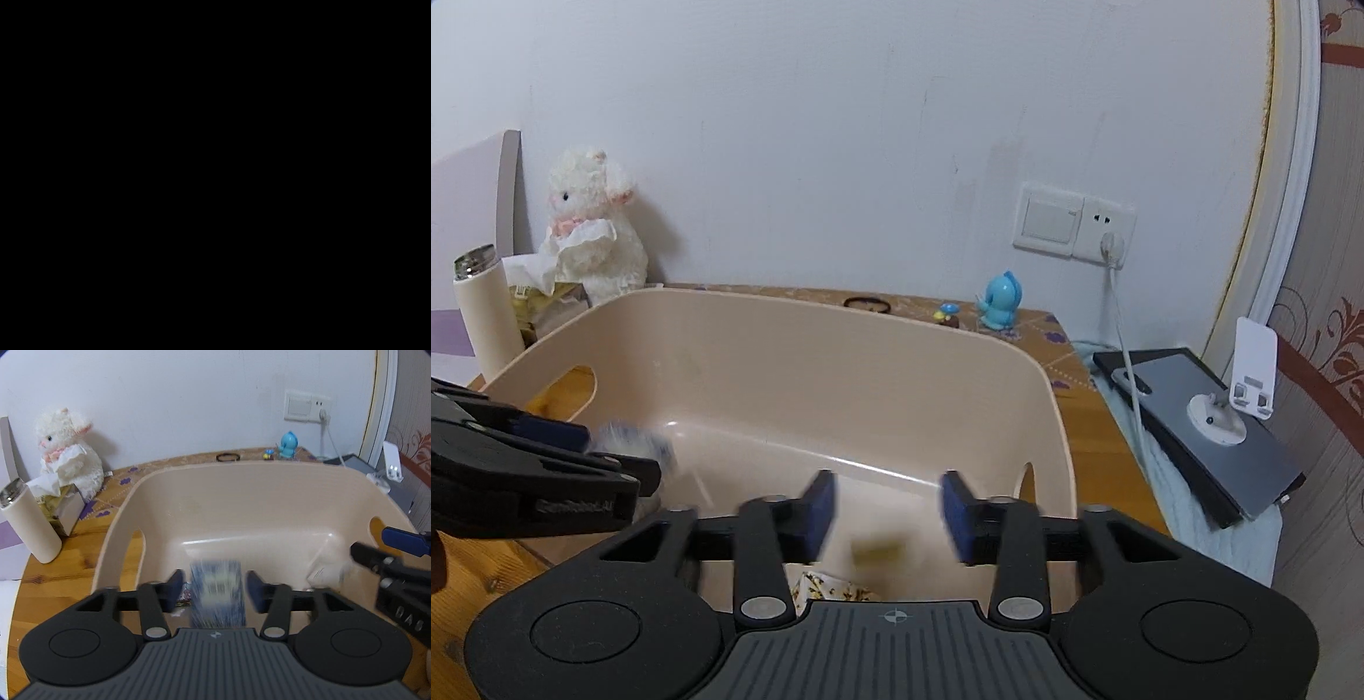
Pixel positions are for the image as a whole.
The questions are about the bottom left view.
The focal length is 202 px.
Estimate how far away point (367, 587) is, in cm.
20.5
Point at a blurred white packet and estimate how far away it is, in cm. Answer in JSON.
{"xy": [325, 573], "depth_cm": 24.0}
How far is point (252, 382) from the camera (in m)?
0.41
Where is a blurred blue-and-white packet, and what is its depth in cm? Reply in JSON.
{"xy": [217, 592], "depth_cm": 13.3}
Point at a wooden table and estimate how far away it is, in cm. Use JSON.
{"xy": [54, 565], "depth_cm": 26.6}
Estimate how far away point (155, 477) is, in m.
0.22
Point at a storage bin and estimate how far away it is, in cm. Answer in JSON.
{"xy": [242, 501], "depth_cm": 25.6}
